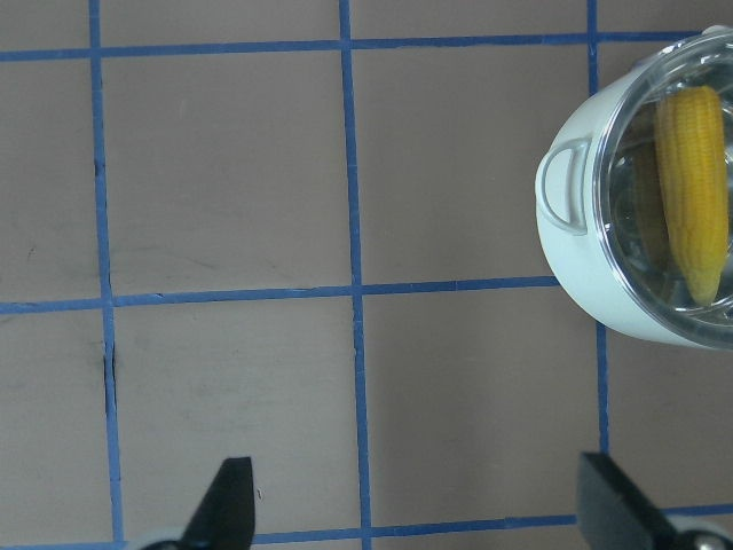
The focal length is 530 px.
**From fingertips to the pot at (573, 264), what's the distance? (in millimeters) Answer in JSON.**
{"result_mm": 324}

